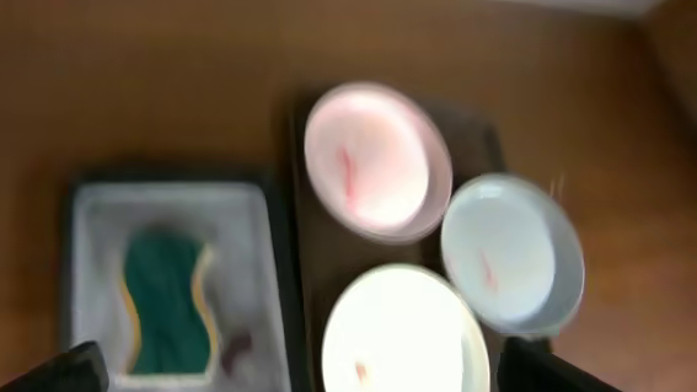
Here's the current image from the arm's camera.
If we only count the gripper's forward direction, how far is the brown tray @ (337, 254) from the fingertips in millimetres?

Approx. 297 millimeters.

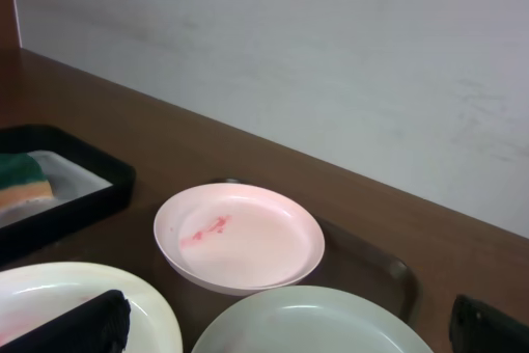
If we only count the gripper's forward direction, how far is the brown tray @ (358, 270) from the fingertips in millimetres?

Approx. 243 millimeters.

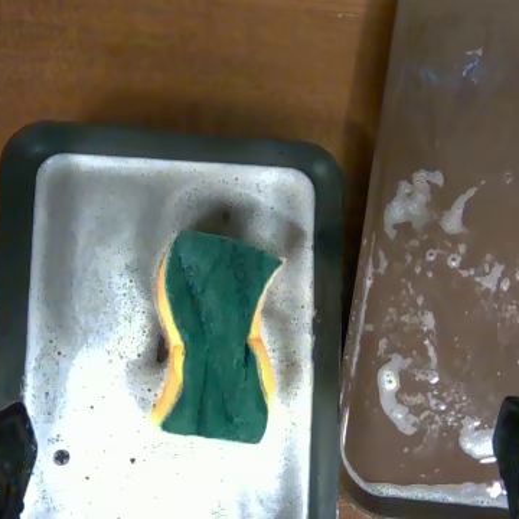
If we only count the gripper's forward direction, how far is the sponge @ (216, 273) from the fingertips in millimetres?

Approx. 166 millimeters.

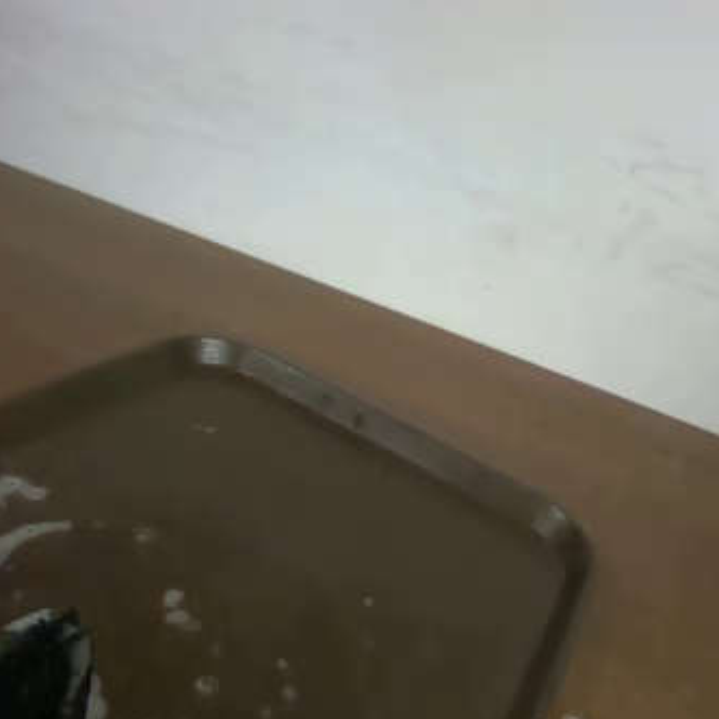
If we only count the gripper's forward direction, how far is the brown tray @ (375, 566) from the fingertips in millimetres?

Approx. 212 millimeters.

